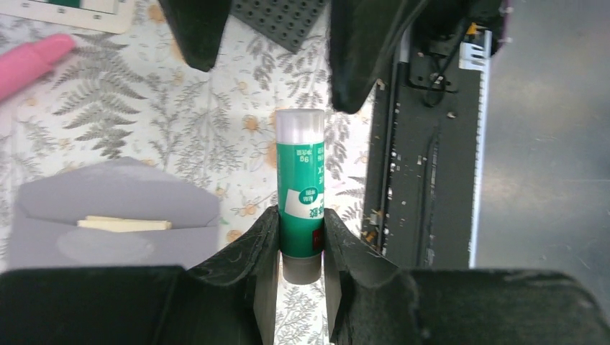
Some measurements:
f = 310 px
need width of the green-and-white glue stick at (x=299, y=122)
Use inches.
0.7 inches

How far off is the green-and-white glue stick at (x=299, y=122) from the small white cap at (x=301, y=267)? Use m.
0.060 meters

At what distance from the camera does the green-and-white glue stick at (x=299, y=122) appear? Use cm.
11.4 centimeters

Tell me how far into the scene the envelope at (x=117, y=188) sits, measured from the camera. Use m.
0.353 meters

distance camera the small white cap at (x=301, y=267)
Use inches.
5.1 inches

